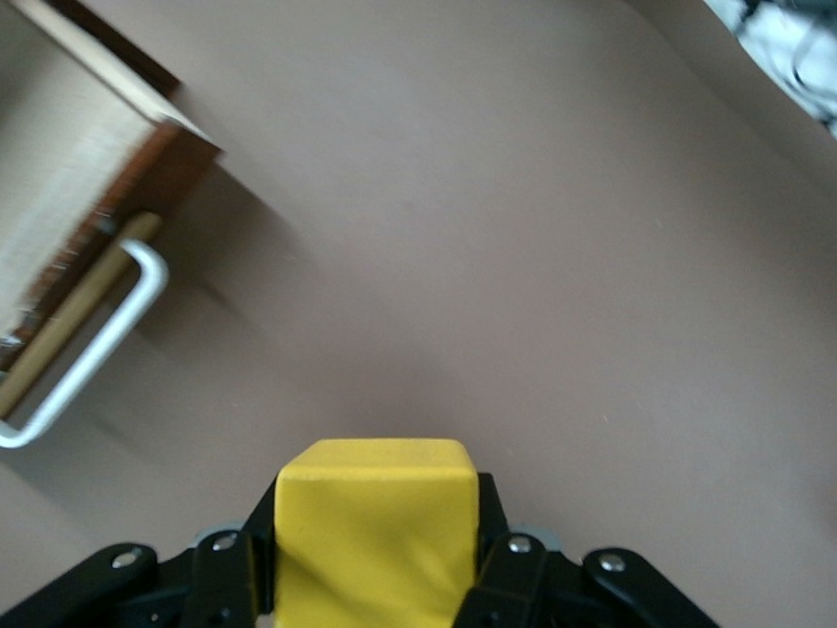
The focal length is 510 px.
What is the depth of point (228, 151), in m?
0.462
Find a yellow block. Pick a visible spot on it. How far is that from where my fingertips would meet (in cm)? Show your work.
Where the fingertips would meet: pixel (388, 500), depth ≈ 16.4 cm
Yellow block: pixel (379, 513), depth ≈ 11.8 cm
Ahead = object depth − fingertip depth = 11.8 − 16.4 = -4.6 cm
Right of the fingertips ≈ 0.1 cm
Down from the fingertips ≈ -1.4 cm
Distance = √(ahead² + right² + down²) = √((-4.6)² + 0.1² + (-1.4)²) = 4.8 cm
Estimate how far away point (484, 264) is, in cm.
46.8
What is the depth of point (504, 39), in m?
0.452
